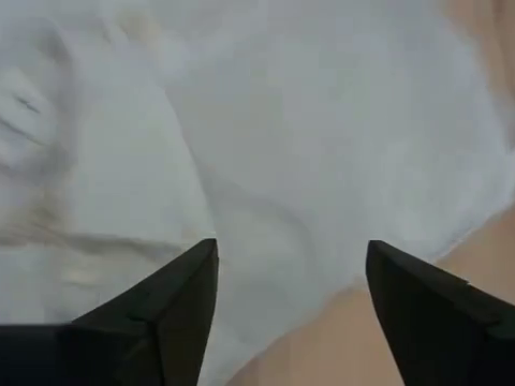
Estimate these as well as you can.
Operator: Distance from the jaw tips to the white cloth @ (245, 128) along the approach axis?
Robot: 0.138 m
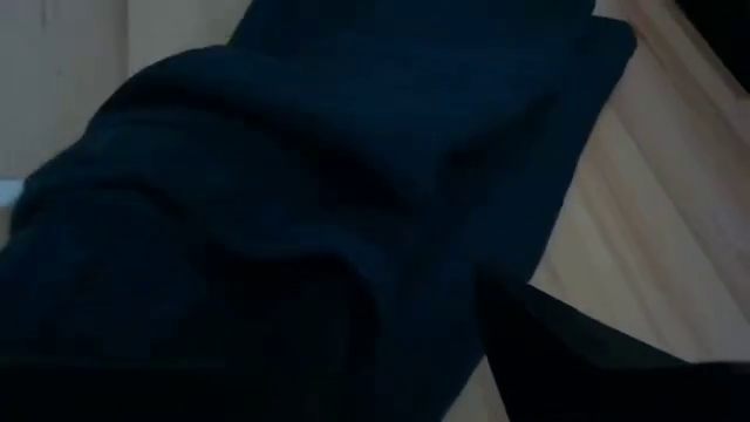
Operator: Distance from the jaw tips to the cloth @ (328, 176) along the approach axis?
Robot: 0.028 m
